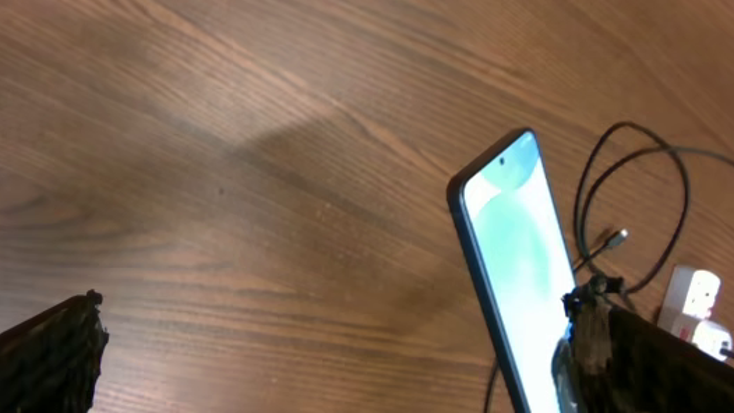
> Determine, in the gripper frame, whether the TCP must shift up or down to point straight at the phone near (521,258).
For pointing at the phone near (521,258), the required vertical shift in gripper coordinates is down.
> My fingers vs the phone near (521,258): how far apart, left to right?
Roughly 8.9 centimeters to the right for the phone near (521,258).
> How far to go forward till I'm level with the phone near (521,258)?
I'd say 9.2 centimeters.
